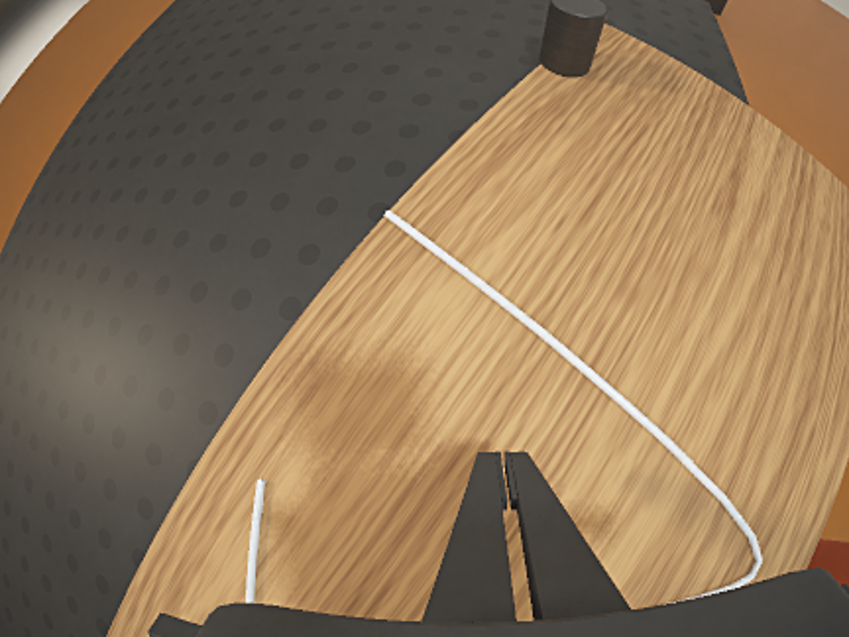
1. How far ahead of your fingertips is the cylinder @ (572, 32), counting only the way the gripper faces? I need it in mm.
about 118 millimetres
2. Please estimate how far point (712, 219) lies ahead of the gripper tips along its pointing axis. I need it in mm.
about 98 millimetres
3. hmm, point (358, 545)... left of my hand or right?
left
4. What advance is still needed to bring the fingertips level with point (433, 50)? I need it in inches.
about 6.4 inches
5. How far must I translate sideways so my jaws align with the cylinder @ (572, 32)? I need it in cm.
right 4.9 centimetres
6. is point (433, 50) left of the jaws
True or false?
true
